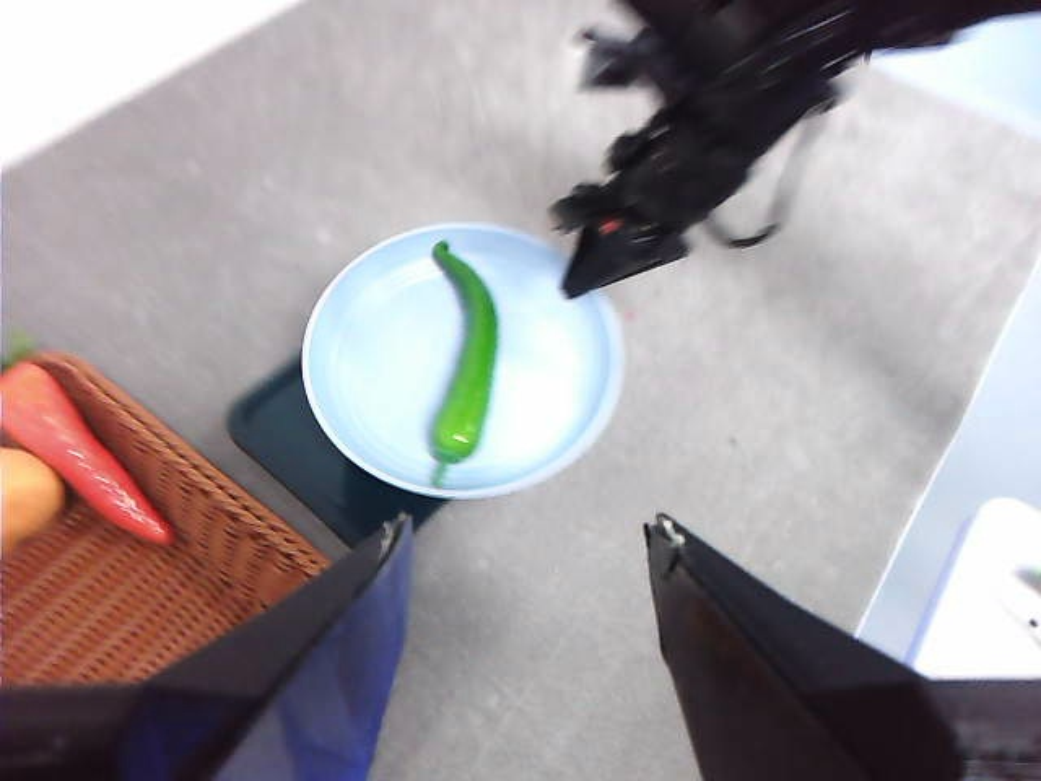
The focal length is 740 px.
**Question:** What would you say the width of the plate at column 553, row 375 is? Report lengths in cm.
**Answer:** 18.3 centimeters

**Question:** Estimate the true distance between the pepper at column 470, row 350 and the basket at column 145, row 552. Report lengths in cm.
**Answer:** 23.8 centimeters

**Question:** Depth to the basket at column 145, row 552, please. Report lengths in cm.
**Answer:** 46.0 centimeters

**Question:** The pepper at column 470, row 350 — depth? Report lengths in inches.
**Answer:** 17.6 inches

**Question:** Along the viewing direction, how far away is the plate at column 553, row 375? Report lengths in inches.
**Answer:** 18.2 inches

